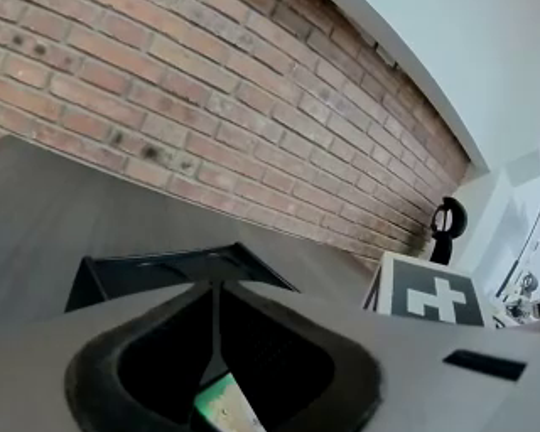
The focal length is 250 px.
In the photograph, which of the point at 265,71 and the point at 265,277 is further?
the point at 265,71

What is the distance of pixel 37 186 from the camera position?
1.034 feet

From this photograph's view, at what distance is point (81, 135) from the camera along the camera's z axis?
45.2 cm

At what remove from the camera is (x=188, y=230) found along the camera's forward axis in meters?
0.52

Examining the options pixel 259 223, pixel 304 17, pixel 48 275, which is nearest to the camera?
pixel 48 275

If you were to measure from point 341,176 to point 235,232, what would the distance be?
0.43 m

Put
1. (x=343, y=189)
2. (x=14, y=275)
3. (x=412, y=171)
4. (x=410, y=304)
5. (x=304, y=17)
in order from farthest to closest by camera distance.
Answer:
(x=412, y=171)
(x=343, y=189)
(x=304, y=17)
(x=14, y=275)
(x=410, y=304)

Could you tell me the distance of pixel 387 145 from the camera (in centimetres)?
90.9

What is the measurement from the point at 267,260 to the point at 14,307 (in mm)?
485

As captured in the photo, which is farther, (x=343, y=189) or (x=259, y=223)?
(x=343, y=189)

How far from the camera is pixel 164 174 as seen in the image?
0.59 metres

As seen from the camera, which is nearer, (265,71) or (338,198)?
(265,71)

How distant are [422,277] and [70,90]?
64.5 centimetres

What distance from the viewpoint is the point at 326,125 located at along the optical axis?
744 mm

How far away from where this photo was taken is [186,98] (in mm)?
525

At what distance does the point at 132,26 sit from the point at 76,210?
41.1 cm

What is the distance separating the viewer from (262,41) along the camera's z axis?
0.54 metres

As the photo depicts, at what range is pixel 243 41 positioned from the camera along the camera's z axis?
52.0 centimetres

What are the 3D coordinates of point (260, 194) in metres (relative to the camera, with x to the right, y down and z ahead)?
(-0.026, -0.061, 0.745)

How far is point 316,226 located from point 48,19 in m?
0.98

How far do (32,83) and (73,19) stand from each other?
172 mm

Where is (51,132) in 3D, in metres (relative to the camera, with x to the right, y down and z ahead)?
(-0.485, -0.167, 0.414)

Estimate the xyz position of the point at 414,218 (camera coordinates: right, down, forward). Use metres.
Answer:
(0.700, 0.033, 1.220)
